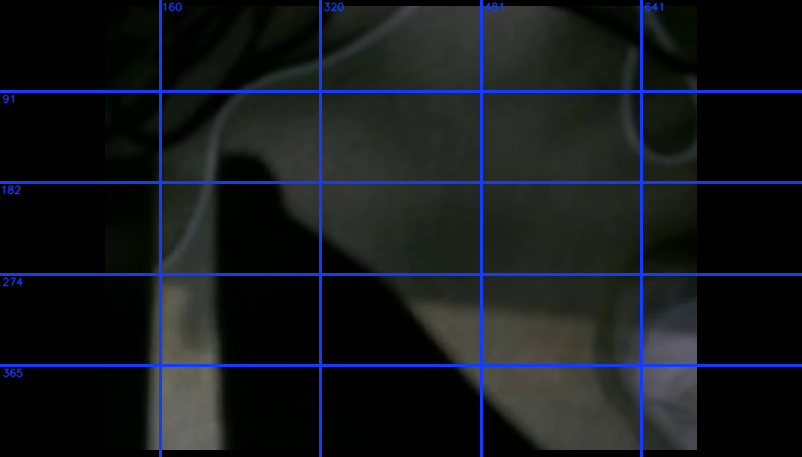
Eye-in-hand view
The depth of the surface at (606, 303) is 956 mm.
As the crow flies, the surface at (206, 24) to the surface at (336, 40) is 156 mm.
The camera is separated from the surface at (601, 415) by 1038 mm.
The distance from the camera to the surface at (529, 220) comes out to 894 mm.
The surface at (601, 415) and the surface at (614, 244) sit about 234 mm from each other.
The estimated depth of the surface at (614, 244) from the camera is 919 mm.
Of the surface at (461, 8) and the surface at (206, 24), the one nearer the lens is the surface at (206, 24).
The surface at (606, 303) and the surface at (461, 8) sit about 367 mm from each other.
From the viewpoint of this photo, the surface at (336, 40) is 774 mm away.
